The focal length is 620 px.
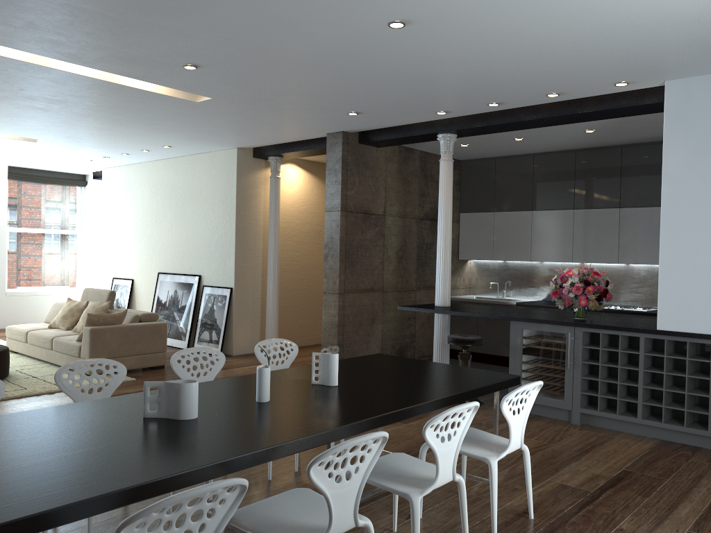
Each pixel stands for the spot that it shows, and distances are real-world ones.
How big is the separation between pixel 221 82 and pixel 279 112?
116 centimetres

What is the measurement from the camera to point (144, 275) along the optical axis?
34.3ft

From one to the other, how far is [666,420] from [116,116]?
634 cm

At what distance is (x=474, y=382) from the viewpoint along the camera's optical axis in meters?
3.77

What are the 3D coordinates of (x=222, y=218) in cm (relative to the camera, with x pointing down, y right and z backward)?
(-71, -195, -903)

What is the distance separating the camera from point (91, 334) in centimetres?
706

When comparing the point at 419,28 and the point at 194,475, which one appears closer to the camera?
the point at 194,475

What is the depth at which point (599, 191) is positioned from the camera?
8.08 meters

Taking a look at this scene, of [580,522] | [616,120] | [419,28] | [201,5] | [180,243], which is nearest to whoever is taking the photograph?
[580,522]

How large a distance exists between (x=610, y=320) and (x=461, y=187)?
13.4ft

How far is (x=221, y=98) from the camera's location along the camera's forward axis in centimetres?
604

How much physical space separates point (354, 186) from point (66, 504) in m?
6.11

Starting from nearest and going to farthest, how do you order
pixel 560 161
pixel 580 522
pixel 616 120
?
pixel 580 522 < pixel 616 120 < pixel 560 161

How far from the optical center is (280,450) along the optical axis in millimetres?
2465

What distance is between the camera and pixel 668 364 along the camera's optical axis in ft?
17.0

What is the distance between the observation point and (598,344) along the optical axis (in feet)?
18.7

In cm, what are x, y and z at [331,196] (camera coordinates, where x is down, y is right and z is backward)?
(-86, -29, -757)

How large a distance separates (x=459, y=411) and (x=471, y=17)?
8.03 feet

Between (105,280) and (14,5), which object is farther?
(105,280)

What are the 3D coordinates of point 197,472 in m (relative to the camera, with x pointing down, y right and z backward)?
(0.73, -0.56, -2.17)

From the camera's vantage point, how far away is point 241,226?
29.2 ft

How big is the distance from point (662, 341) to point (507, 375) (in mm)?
2199

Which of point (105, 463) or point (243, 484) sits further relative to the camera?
point (105, 463)
